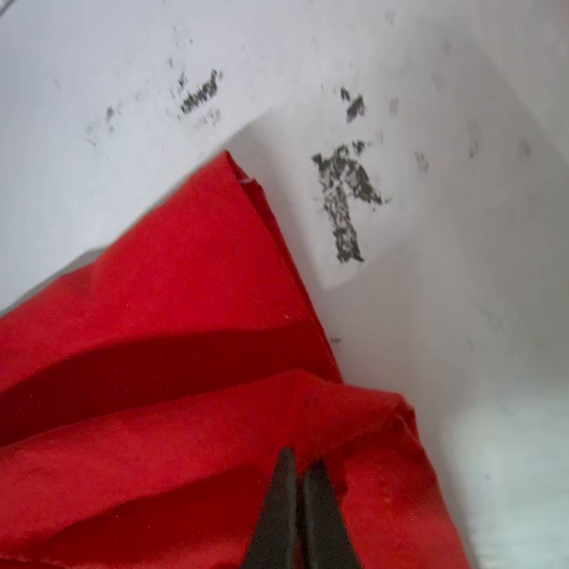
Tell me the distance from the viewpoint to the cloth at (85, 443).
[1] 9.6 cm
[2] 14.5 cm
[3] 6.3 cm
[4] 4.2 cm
[2]
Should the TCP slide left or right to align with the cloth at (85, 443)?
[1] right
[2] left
[2]
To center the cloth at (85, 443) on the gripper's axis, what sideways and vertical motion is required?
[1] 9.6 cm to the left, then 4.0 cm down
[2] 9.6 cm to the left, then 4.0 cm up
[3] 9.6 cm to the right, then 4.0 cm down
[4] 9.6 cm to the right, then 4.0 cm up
[1]
